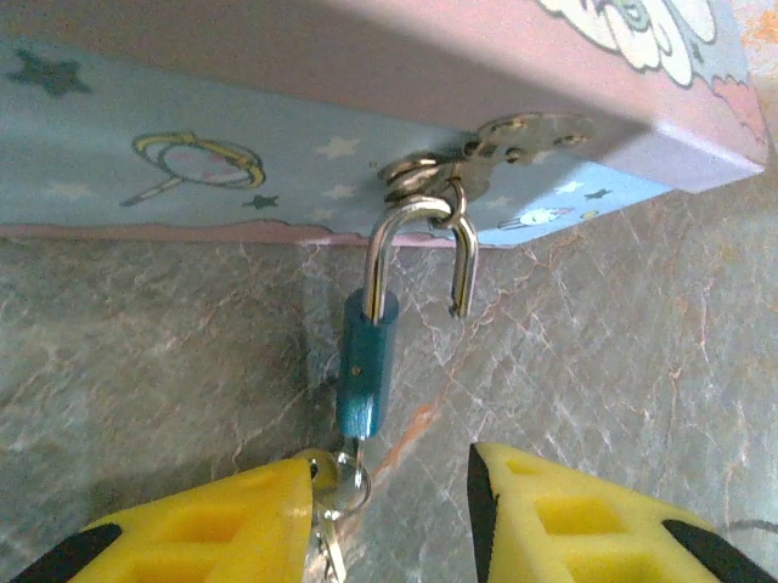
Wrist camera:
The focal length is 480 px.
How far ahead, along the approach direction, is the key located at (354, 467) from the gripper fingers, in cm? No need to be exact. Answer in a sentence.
The approach depth from the fingertips to the key located at (354, 467) is about 1 cm.
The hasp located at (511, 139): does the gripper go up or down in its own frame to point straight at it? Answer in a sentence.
In the end effector's frame, pointing straight at the hasp located at (511, 139) requires the gripper to move up.
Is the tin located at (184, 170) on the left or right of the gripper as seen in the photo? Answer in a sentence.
With the gripper as reference, the tin located at (184, 170) sits to the left.
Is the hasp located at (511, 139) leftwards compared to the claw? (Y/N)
N
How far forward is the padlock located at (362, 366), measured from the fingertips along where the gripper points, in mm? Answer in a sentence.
Along the gripper's pointing direction, the padlock located at (362, 366) lies ahead of the fingertips by 8 mm.
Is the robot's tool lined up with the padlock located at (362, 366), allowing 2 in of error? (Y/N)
Y
